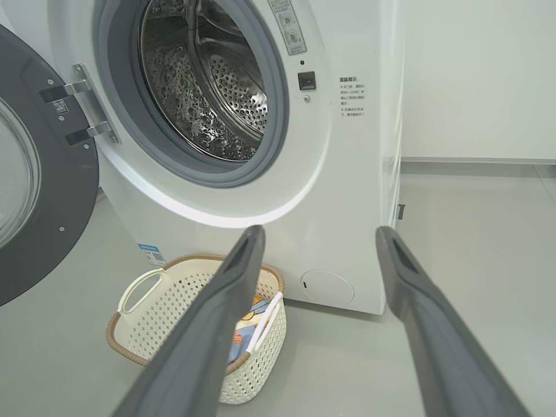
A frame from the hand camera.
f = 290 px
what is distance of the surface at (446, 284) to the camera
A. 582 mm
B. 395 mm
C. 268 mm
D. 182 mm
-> A
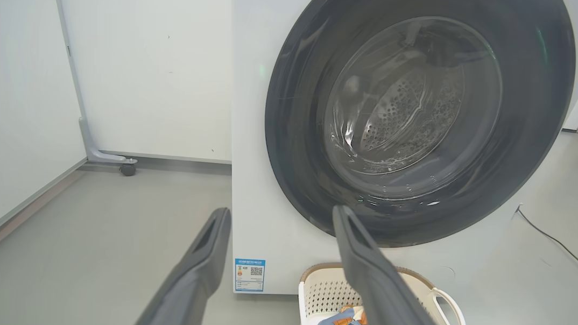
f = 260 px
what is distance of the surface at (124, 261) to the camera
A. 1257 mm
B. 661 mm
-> B
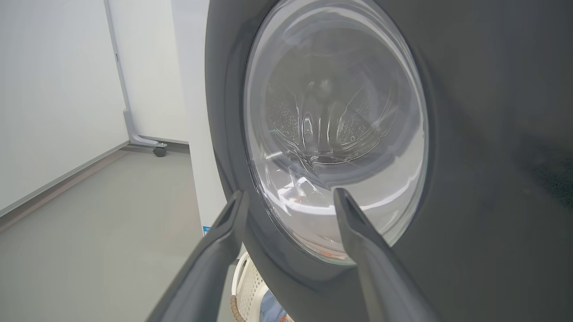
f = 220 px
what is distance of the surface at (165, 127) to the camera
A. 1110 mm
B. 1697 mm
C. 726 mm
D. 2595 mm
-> A
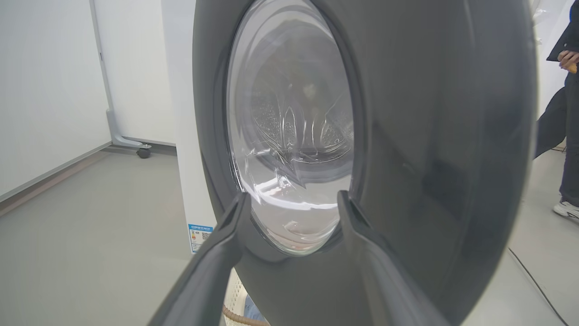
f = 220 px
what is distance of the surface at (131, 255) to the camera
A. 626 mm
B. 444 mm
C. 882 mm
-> A
